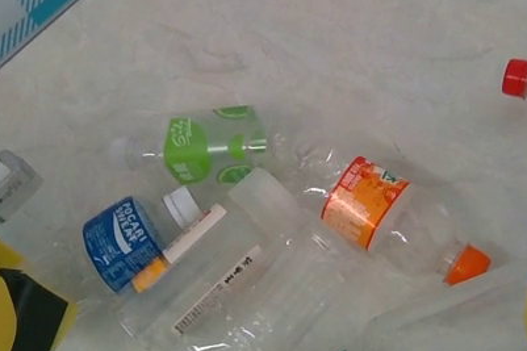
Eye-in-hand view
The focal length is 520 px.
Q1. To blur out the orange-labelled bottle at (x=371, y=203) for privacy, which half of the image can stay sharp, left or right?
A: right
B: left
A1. B

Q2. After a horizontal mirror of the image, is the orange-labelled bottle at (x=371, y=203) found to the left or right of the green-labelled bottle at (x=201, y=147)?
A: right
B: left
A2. B

